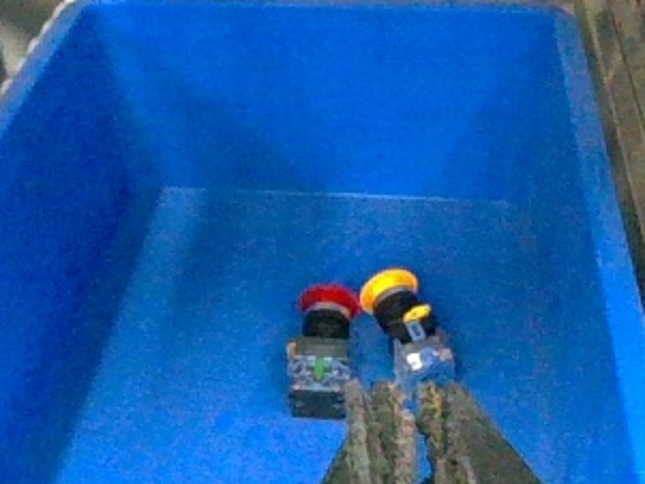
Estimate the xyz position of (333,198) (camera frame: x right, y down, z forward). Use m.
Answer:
(0.009, -0.036, 0.693)

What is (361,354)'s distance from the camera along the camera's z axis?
1.819 feet

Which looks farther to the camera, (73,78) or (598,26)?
(598,26)

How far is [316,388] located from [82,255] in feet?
0.649

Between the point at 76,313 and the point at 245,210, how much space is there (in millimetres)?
160

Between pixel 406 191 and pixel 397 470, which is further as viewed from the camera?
pixel 406 191

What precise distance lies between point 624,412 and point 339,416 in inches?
9.01

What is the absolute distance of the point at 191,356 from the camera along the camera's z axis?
1.855 feet

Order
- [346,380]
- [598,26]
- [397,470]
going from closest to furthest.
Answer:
[397,470], [346,380], [598,26]

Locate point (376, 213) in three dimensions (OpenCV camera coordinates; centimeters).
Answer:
(4.3, -2.3, 67.6)

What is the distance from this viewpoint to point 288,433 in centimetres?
51.5

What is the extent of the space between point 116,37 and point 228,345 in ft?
0.782

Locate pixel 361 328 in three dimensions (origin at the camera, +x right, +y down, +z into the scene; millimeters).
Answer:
(26, 58, 570)

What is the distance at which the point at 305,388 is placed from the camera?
513 millimetres

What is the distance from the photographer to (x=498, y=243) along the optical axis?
637 millimetres

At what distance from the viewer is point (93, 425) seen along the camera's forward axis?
52.7 centimetres

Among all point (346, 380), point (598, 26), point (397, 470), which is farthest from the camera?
point (598, 26)

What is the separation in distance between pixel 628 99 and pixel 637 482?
1.799 ft

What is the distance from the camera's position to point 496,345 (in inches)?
21.98

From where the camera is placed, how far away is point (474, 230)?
0.653 meters

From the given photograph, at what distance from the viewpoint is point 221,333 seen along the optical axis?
0.582m

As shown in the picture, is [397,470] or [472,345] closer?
[397,470]

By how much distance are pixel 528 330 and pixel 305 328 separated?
148 millimetres
